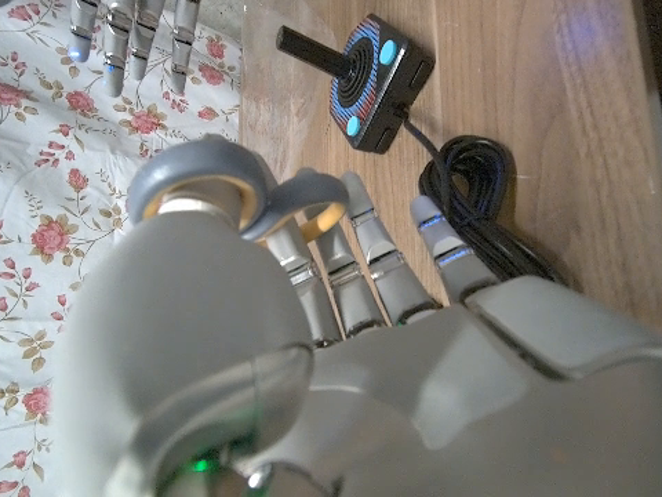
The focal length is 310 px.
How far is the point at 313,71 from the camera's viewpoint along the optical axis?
44.2cm

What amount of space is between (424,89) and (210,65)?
780 millimetres

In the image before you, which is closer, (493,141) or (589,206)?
(589,206)

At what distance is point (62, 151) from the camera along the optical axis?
0.640 meters

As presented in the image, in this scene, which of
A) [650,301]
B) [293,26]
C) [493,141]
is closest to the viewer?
[650,301]

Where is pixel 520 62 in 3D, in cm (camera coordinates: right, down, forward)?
(11.5, -10.4, 19.4)

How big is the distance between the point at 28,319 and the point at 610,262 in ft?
2.730

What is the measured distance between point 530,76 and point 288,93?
0.405 metres

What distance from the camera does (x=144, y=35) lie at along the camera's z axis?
0.280 metres

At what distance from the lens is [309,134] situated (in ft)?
1.436

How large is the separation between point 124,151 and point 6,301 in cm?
35.8

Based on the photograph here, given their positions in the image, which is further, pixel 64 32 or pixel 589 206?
pixel 64 32

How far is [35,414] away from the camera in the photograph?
537 mm

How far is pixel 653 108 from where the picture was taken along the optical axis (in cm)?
14.4

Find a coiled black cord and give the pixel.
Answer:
(482, 187)

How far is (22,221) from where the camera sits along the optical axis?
1.915 feet

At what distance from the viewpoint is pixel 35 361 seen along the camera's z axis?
1.828ft

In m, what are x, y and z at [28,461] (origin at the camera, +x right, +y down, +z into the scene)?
(-0.537, 0.347, 0.521)
